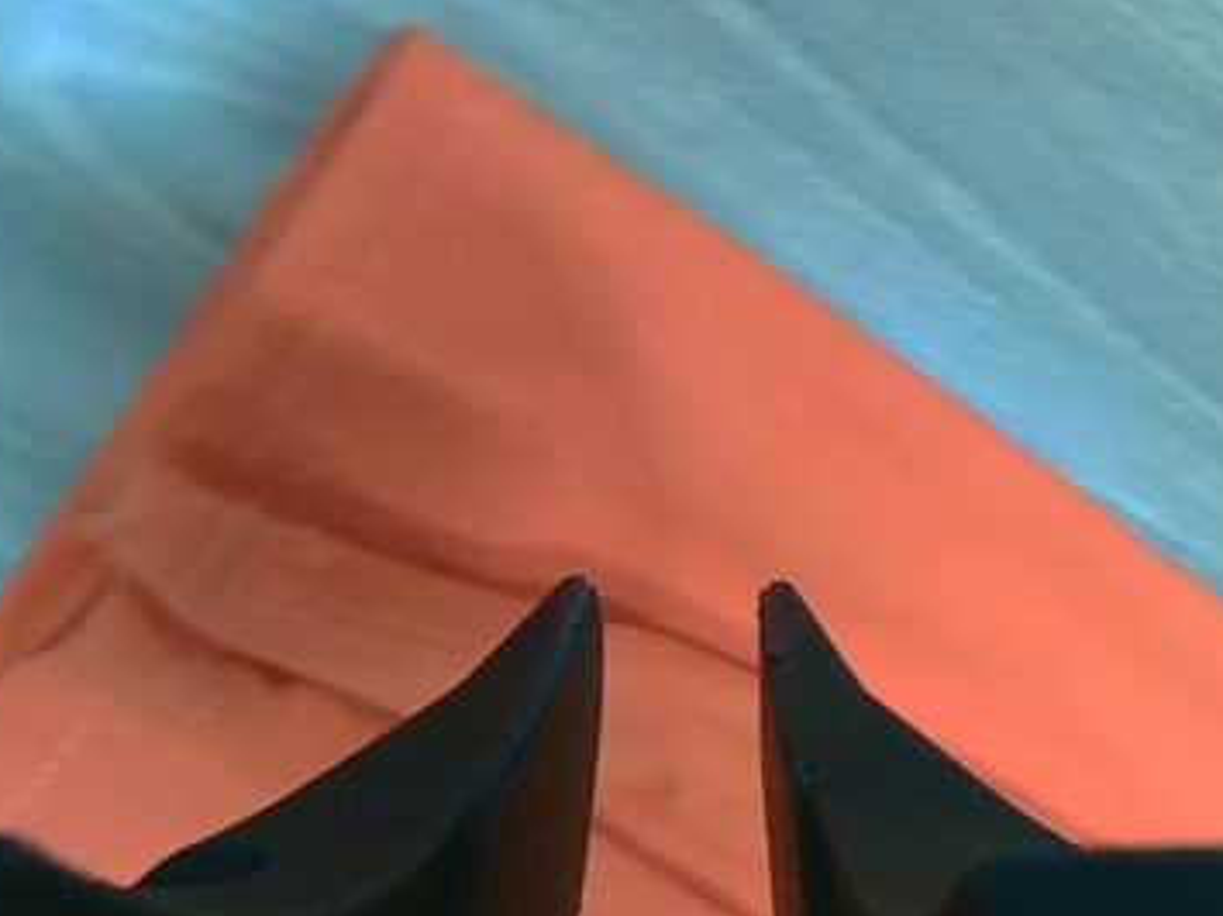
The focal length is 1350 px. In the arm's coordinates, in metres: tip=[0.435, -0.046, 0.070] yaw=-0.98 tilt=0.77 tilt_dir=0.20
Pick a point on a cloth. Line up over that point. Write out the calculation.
Cloth: pixel (652, 401)
Spot straight below the gripper: (565, 517)
Gap right in the picture: about 0.013 m
Gap up in the picture: about 0.017 m
Picture right, in the arm's axes = (cos(yaw), sin(yaw)) = (cos(-0.98), sin(-0.98)) = (0.557, -0.830)
Picture up, in the arm's axes = (-sin(yaw), cos(yaw)) = (0.830, 0.557)
Move = gap right * picture right + gap up * picture up = 0.013 * (0.557, -0.830) + 0.017 * (0.830, 0.557) = (0.021, -0.001) m
New position = tip + move = (0.435, -0.046) + (0.021, -0.001) = (0.456, -0.047) m
Length of the move = sqrt(0.021^2 + (-0.001)^2) = 0.021 m
Lined up before moving (within 0.02 m)? 0.021 >= 0.02, so no
